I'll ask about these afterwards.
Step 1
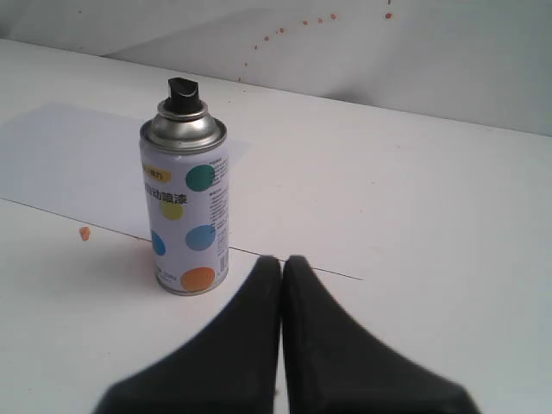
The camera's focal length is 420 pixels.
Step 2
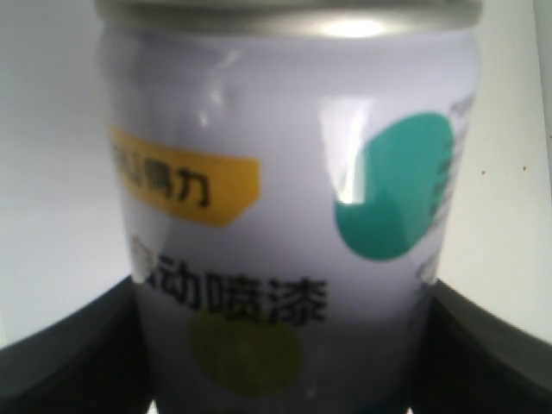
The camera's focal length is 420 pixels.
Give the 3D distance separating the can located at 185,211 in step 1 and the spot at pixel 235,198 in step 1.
6.5 in

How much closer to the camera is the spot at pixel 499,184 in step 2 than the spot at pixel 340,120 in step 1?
11.3 in

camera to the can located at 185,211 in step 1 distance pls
11.6 in

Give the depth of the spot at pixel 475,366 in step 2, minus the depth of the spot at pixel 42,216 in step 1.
-13.4 in

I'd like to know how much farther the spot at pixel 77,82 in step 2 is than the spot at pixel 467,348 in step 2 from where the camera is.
5.4 in

